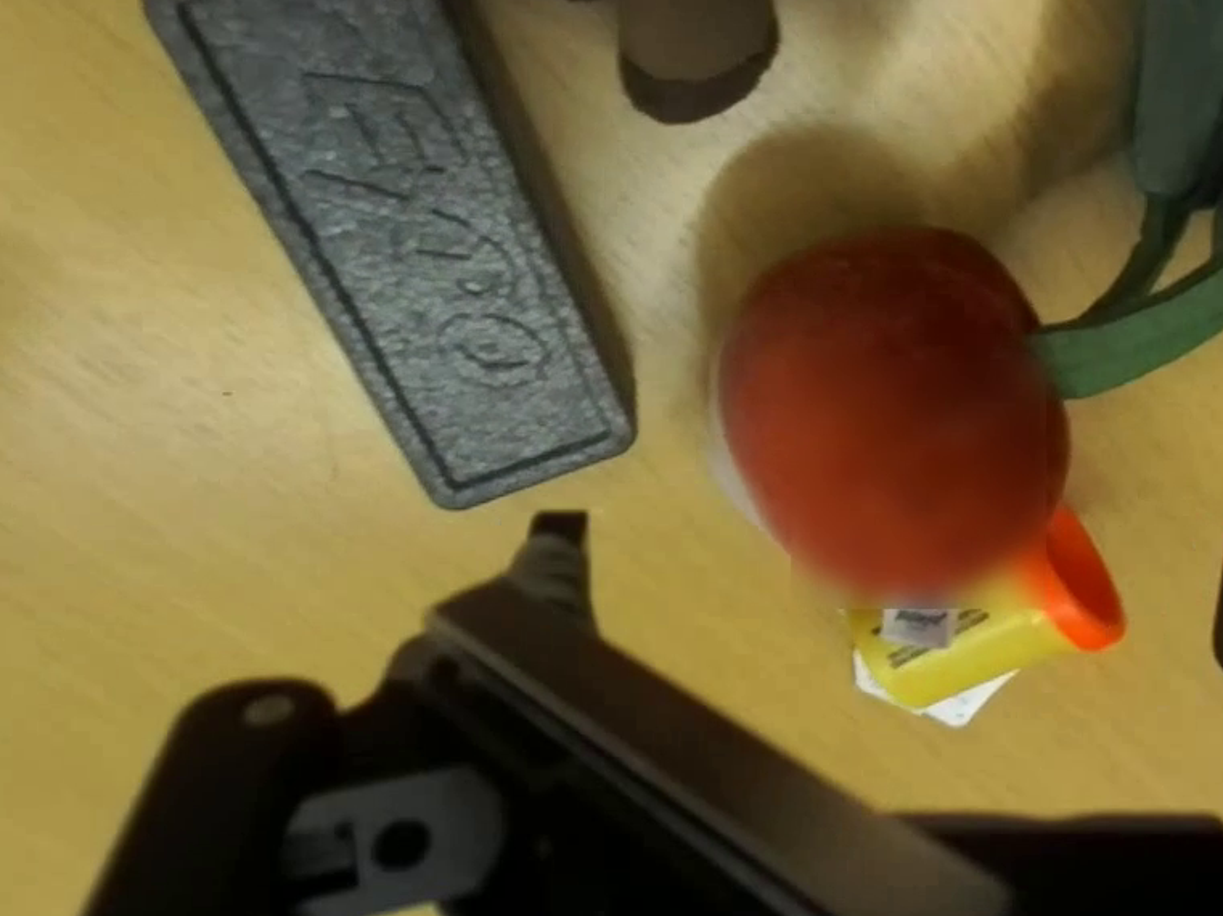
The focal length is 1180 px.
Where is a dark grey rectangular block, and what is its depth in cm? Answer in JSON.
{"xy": [306, 16], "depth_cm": 21.1}
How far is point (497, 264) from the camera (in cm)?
23.9
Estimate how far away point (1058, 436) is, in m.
0.228
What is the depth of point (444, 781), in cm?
11.0
